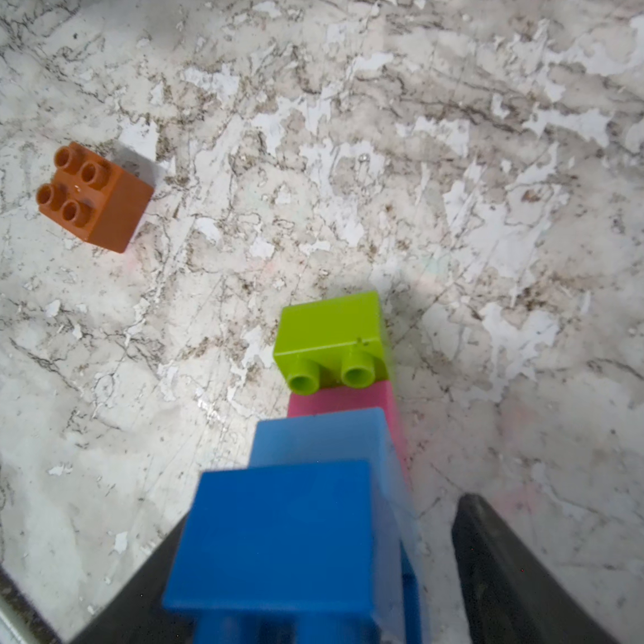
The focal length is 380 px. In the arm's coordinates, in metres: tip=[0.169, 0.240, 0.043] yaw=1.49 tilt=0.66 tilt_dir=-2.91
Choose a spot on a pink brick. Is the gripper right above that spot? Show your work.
Pink brick: pixel (343, 398)
Where the gripper would land: (331, 521)
Error right in the picture ≈ 0.001 m
Error up in the picture ≈ 0.027 m
Picture right, in the arm's axes = (cos(yaw), sin(yaw)) = (cos(1.49), sin(1.49)) = (0.081, 0.997)
Picture up, in the arm's axes = (-sin(yaw), cos(yaw)) = (-0.997, 0.081)
Move = error right × picture right + error up × picture up = 0.001 × (0.081, 0.997) + 0.027 × (-0.997, 0.081) = (-0.027, 0.003) m
Target = tip + move = (0.169, 0.240) + (-0.027, 0.003) = (0.142, 0.243) m
Length of the move = √((-0.027)² + 0.003²) = 0.027 m
Lined up (within 0.02 m)? 0.027 ≥ 0.02, so no
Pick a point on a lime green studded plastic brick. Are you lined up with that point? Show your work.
Lime green studded plastic brick: pixel (332, 347)
Where the gripper would land: (331, 521)
Error right in the picture ≈ -0.001 m
Error up in the picture ≈ 0.041 m
Picture right, in the arm's axes = (cos(yaw), sin(yaw)) = (cos(1.49), sin(1.49)) = (0.081, 0.997)
Picture up, in the arm's axes = (-sin(yaw), cos(yaw)) = (-0.997, 0.081)
Move = error right × picture right + error up × picture up = -0.001 × (0.081, 0.997) + 0.041 × (-0.997, 0.081) = (-0.041, 0.002) m
Target = tip + move = (0.169, 0.240) + (-0.041, 0.002) = (0.128, 0.242) m
Length of the move = √((-0.041)² + 0.002²) = 0.041 m
Lined up (within 0.02 m)? 0.041 ≥ 0.02, so no
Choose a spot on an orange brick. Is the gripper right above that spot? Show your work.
Orange brick: pixel (94, 198)
Where the gripper would land: (331, 521)
Error right in the picture ≈ -0.104 m
Error up in the picture ≈ 0.099 m
Picture right, in the arm's axes = (cos(yaw), sin(yaw)) = (cos(1.49), sin(1.49)) = (0.081, 0.997)
Picture up, in the arm's axes = (-sin(yaw), cos(yaw)) = (-0.997, 0.081)
Move = error right × picture right + error up × picture up = -0.104 × (0.081, 0.997) + 0.099 × (-0.997, 0.081) = (-0.107, -0.096) m
Target = tip + move = (0.169, 0.240) + (-0.107, -0.096) = (0.062, 0.144) m
Length of the move = √((-0.107)² + (-0.096)²) = 0.144 m
Lined up (within 0.02 m)? 0.144 ≥ 0.02, so no
